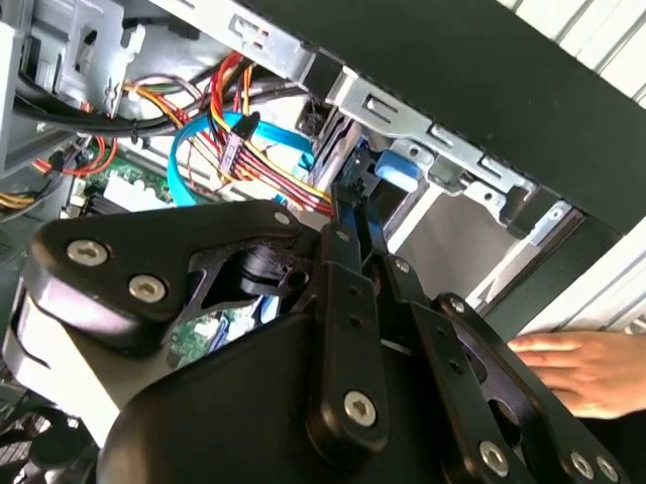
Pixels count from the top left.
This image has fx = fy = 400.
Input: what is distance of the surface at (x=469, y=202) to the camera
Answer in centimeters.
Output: About 24.8 cm
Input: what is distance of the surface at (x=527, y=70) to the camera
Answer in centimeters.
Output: About 12.1 cm
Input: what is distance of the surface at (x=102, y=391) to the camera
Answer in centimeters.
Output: About 6.4 cm
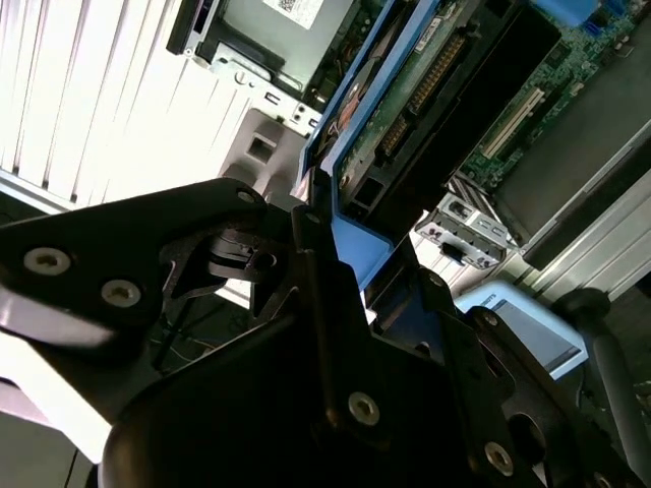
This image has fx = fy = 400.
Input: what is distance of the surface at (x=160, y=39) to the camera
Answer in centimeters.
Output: About 44.4 cm
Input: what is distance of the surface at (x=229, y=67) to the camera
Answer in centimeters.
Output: About 29.1 cm
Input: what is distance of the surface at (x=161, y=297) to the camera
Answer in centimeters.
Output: About 7.2 cm
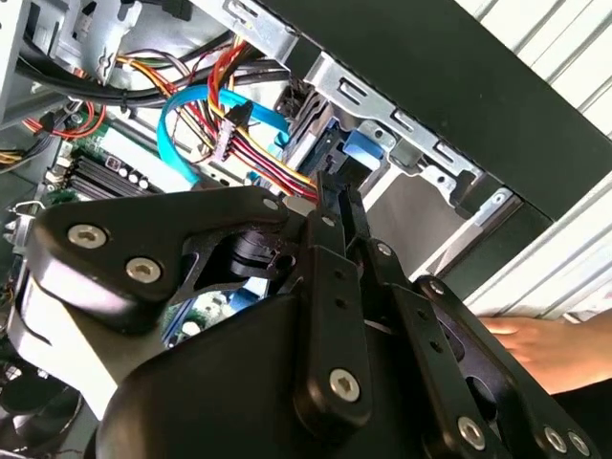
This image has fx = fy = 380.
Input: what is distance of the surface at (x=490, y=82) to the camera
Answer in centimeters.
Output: About 13.4 cm
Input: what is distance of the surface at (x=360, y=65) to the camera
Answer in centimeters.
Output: About 13.2 cm
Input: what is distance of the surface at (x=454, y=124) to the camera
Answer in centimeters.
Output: About 14.2 cm
